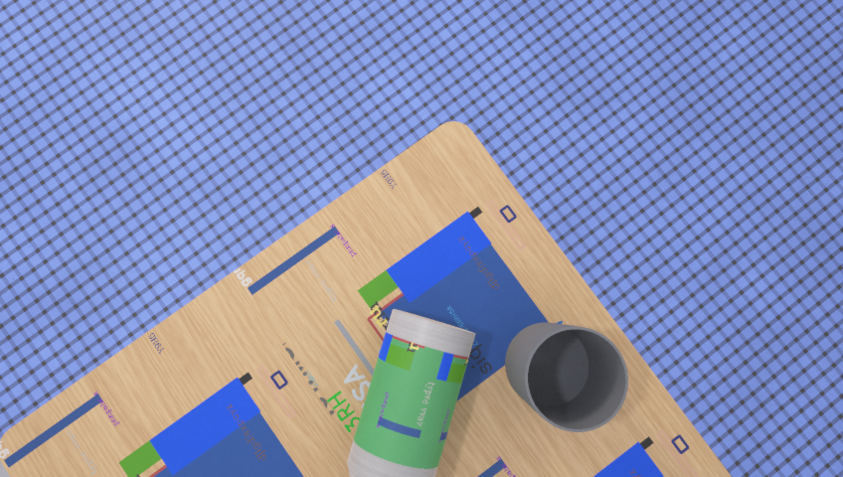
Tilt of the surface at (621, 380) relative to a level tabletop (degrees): 88
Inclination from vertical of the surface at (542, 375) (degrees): 90
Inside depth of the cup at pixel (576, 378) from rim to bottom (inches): 2.6
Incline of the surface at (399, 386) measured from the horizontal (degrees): 22
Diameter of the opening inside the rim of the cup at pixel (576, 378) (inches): 2.2
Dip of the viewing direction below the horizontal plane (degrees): 84
